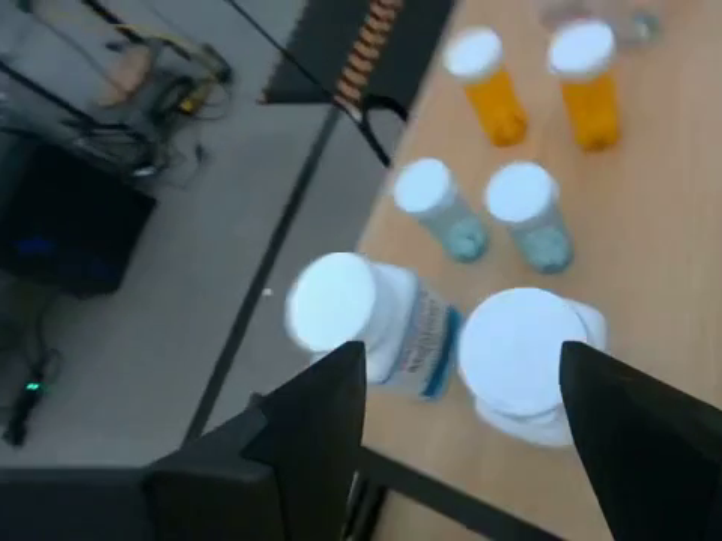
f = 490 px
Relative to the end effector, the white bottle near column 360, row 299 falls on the left.
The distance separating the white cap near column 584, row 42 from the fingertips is 15.5 centimeters.
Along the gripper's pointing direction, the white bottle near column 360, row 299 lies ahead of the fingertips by 6.4 centimeters.
